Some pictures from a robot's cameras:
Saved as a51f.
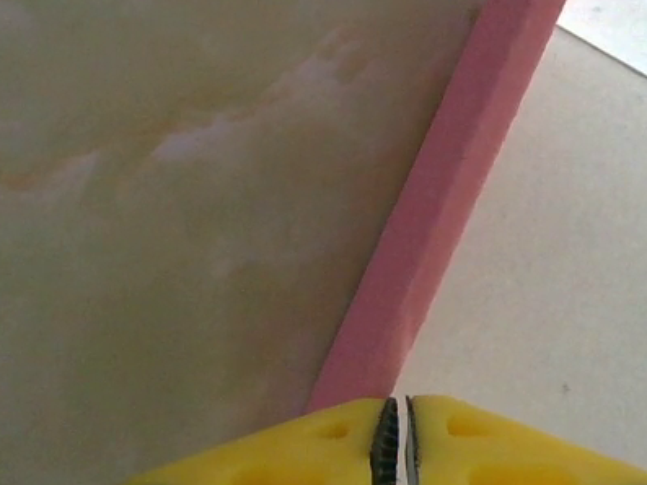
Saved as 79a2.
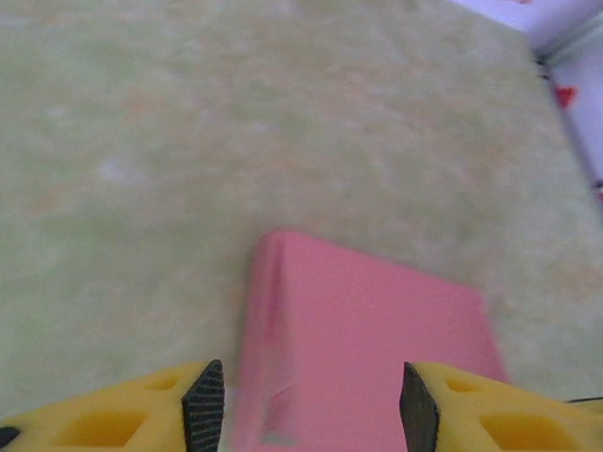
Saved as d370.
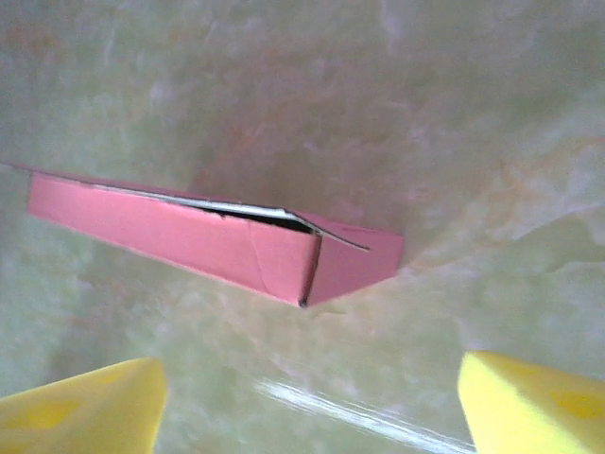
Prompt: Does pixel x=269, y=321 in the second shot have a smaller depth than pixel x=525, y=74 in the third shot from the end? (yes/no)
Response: no

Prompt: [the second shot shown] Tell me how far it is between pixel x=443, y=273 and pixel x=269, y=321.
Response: ~7.8 in

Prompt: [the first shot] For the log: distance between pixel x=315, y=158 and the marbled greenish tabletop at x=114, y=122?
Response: ~1.4 in

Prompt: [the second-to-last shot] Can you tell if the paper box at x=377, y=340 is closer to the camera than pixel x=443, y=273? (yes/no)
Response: yes

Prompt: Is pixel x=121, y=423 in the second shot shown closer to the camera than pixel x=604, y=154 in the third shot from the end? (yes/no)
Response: yes

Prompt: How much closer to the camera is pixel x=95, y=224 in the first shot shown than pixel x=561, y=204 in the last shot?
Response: 3.7 in

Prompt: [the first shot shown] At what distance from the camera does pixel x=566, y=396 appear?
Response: ~5.2 in

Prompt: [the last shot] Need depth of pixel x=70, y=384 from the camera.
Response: ~3.0 in

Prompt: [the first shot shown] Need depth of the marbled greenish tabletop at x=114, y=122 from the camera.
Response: ~4.4 in

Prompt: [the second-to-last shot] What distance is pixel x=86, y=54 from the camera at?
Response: ~12.0 in

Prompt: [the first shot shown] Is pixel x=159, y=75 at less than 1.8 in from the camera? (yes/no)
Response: no

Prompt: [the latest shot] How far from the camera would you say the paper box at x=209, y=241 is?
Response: ~5.9 in

